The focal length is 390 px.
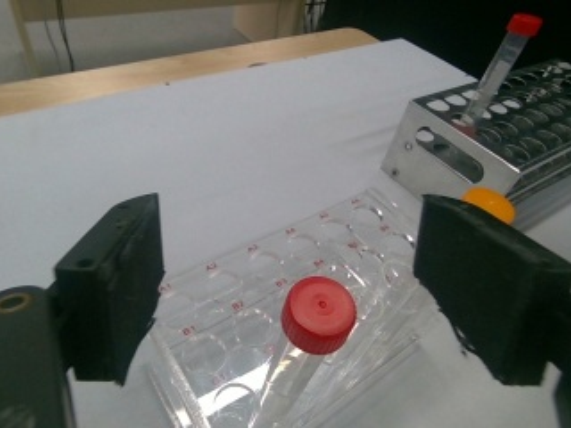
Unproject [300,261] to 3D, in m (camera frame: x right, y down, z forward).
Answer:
(0.007, 0.024, 0.197)

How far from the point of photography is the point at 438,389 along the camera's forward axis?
237 mm

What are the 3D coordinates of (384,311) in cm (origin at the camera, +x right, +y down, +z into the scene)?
(4.5, 4.5, 18.3)

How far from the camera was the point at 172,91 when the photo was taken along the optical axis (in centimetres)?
41.6

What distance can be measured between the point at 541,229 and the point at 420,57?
33.4 cm

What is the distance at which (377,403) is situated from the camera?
225 millimetres

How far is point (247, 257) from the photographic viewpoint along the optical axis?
7.57 inches

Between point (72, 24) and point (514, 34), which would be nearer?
point (514, 34)

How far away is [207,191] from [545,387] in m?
0.265

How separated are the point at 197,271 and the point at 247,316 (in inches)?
1.28

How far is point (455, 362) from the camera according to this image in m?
0.252

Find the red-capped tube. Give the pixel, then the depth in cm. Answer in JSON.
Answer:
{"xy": [318, 314], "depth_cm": 10.9}

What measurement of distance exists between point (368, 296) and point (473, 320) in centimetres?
10.4

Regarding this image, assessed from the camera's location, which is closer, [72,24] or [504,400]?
[504,400]

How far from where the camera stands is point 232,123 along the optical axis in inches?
15.48

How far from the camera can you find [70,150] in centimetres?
32.5

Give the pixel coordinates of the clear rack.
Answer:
(372, 268)

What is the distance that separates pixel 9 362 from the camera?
0.048 m

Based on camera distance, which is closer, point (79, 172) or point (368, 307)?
point (368, 307)
